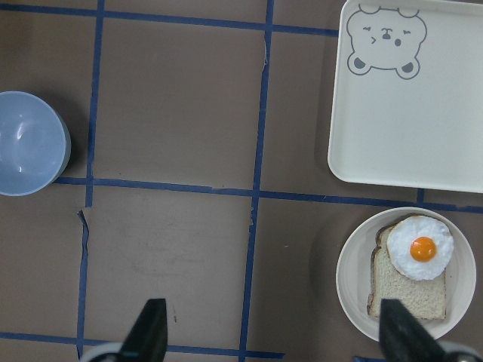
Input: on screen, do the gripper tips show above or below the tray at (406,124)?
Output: below
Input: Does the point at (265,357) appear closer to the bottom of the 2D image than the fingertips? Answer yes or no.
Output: yes
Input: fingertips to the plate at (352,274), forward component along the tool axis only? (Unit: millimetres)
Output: 333 millimeters
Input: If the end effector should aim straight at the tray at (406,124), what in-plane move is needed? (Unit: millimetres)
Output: 222 millimeters right; 104 millimeters up
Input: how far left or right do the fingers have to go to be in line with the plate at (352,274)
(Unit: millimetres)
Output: 145 millimeters right
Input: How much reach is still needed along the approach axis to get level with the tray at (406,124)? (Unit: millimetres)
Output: 354 millimeters
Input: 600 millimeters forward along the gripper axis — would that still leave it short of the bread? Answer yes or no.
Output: no
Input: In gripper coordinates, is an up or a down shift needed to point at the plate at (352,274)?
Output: down
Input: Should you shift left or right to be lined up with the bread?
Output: right
